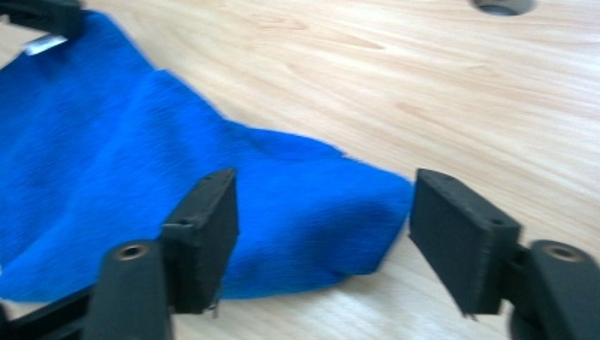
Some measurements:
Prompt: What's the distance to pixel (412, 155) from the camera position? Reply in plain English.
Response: Pixel (412, 155) sits 18.3 centimetres from the camera.

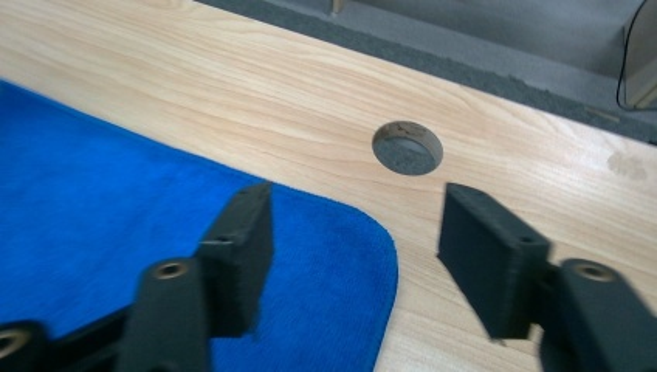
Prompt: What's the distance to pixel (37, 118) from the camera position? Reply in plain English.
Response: Pixel (37, 118) sits 23.4 centimetres from the camera.

